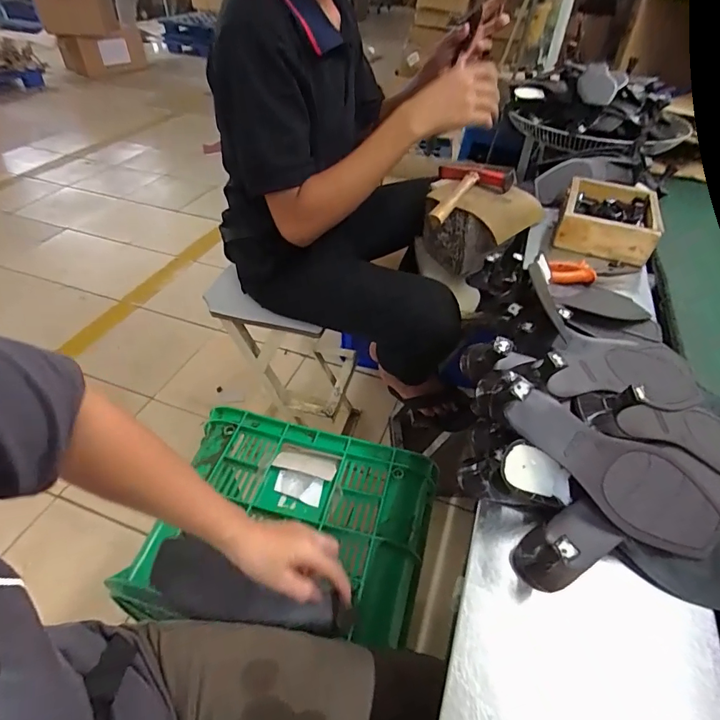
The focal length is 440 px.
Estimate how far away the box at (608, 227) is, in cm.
80.3
